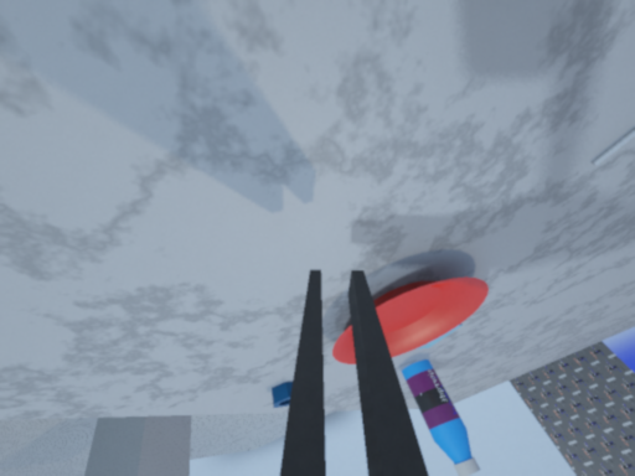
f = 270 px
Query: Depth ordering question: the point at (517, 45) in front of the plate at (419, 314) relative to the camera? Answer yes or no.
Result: Yes
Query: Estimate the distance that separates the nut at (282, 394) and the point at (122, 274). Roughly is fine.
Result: Looks like 24 cm.
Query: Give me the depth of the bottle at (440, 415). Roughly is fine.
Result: 37 cm, roughly.
